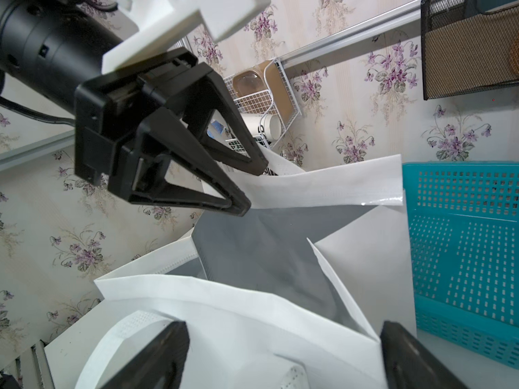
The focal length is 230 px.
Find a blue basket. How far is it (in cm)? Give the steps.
Location: (510, 294)
Endpoints: (497, 162), (516, 368)
Apparent size = sqrt((516 - 497)^2 + (368 - 162)^2) = 207 px
True size ≈ 32.9 cm
Depth = focal length * true size / apparent size = 230 * 32.9 / 207 = 36.6 cm
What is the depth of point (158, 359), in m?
0.079
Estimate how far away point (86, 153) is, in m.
0.128
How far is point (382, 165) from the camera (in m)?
0.146
